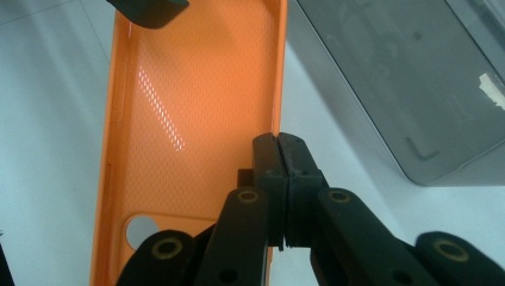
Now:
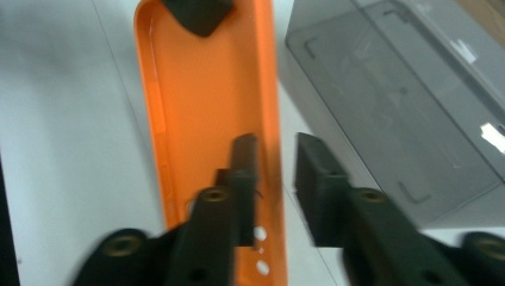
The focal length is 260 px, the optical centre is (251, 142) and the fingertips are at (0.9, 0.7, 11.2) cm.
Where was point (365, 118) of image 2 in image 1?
[372, 70]
